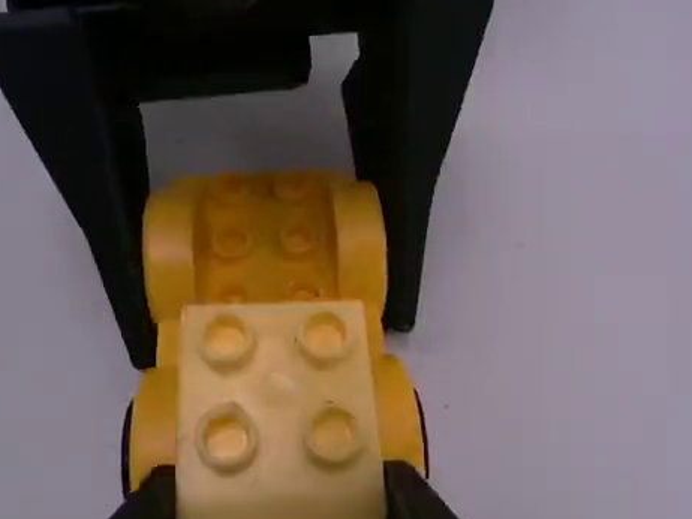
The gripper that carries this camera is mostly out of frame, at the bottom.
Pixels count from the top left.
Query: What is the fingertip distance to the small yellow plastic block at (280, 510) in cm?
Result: 0.7 centimeters.
